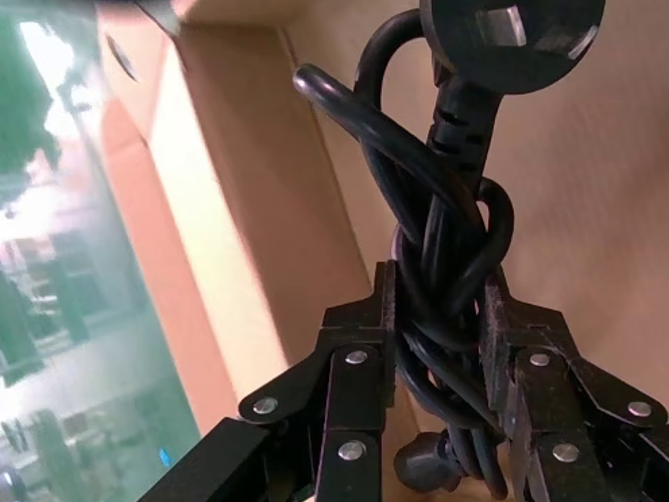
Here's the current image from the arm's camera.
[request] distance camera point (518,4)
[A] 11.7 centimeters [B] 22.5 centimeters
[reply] A
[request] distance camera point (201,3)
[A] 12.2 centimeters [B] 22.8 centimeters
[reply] B
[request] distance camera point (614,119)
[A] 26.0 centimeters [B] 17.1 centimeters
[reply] B
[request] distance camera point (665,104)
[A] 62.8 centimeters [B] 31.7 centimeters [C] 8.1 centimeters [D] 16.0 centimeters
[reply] D
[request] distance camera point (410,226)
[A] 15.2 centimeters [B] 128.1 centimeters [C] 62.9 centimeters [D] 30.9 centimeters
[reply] A
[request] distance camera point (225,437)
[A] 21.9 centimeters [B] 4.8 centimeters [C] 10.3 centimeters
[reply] C
